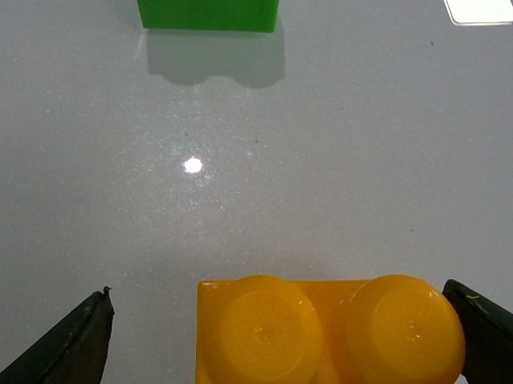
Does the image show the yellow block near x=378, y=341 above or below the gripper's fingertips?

below

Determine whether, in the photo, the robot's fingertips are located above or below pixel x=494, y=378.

above

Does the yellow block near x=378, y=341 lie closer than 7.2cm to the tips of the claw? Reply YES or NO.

YES

